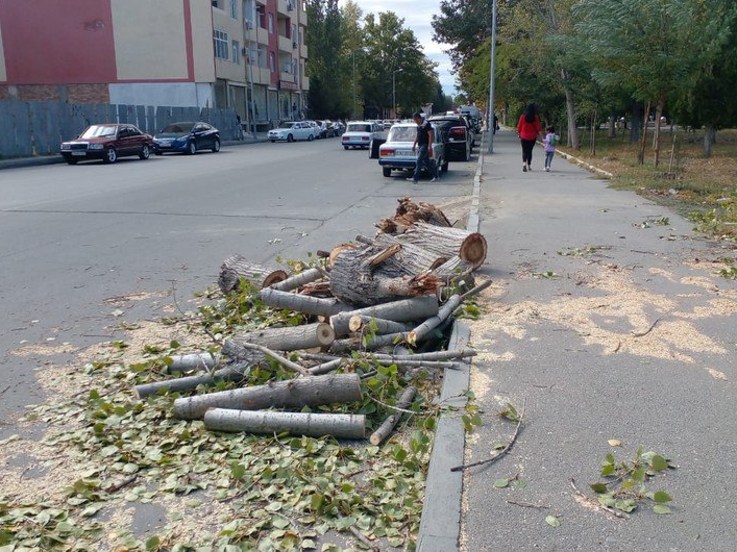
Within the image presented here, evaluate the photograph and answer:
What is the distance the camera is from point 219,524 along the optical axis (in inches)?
138

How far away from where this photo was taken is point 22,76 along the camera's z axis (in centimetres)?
4803

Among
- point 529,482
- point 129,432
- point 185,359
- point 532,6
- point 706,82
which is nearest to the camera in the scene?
point 529,482

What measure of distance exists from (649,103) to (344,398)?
18418 mm

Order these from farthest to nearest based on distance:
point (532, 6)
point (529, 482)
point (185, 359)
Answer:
1. point (532, 6)
2. point (185, 359)
3. point (529, 482)

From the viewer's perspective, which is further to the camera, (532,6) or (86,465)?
(532,6)

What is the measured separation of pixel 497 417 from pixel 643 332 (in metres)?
2.37

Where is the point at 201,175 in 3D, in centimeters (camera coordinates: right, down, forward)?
(-510, -308, 2139)

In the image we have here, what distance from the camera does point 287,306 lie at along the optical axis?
6336 millimetres

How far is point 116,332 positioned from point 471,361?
3314mm

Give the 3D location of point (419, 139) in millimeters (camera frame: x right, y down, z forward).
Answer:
(1426, -3826, 19493)

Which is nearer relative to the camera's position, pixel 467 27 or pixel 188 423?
pixel 188 423

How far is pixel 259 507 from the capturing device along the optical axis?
367 cm

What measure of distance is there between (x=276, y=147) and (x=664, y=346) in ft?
122

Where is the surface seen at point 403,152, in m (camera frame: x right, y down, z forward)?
(1.05, -3.66, 20.68)

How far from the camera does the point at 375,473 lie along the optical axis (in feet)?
13.2

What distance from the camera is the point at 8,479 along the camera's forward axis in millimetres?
4001

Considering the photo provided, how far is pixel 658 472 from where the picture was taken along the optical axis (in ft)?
12.7

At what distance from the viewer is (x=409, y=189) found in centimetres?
1839

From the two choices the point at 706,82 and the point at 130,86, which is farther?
the point at 130,86

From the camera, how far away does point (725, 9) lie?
17578mm

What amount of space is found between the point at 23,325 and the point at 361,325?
133 inches

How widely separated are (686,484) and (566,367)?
5.78ft
